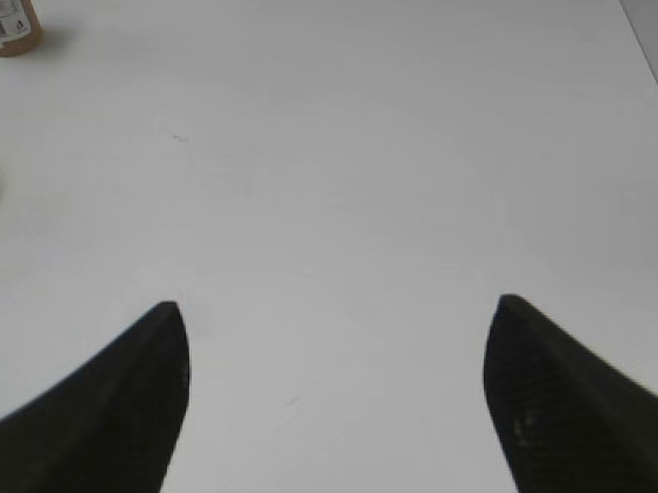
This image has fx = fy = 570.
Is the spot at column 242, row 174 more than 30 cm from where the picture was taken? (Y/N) Y
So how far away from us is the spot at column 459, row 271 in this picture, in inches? about 14.8 in
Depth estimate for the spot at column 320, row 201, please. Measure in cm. about 40.8 cm
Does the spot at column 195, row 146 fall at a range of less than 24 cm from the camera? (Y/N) N
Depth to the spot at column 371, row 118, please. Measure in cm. about 46.1 cm
